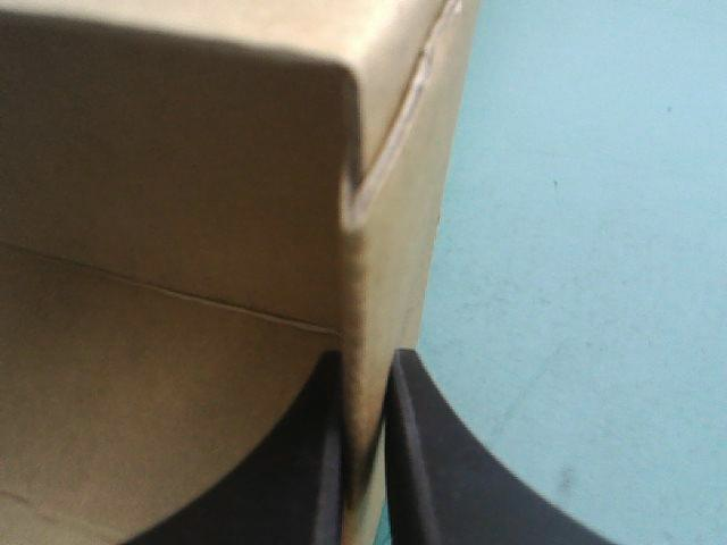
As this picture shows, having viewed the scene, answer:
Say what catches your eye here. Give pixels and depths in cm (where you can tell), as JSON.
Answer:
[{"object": "box", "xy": [172, 170]}, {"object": "counter", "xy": [591, 227], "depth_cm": 27.0}]

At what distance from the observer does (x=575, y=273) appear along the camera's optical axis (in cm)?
25.8

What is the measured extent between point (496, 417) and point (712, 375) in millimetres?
91

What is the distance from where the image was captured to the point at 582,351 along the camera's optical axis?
240mm

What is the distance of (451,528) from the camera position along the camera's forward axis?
0.062 metres

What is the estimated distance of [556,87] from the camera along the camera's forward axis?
314mm

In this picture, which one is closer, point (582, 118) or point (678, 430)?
point (678, 430)

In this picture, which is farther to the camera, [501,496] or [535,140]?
[535,140]

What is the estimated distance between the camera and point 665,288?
253mm

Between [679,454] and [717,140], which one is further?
[717,140]

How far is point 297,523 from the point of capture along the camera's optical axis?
0.062 metres

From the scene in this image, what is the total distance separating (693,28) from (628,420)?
240 mm

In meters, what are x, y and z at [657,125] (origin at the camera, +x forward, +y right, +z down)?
(0.298, 0.155, -0.064)

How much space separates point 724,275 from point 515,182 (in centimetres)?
10.1

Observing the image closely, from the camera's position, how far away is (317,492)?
0.070 m

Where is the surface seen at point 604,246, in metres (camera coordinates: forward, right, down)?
(0.264, 0.114, 0.000)

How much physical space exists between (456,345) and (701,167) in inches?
6.25

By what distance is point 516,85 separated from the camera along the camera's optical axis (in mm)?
315
